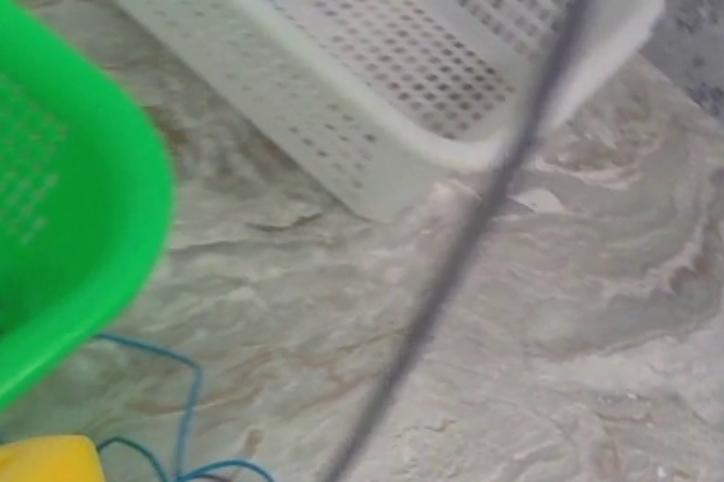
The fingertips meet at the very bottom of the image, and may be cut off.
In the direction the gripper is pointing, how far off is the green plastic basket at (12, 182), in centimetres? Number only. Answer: 18.1
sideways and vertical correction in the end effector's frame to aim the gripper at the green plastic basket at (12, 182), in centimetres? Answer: 17.1 to the left, then 4.0 down
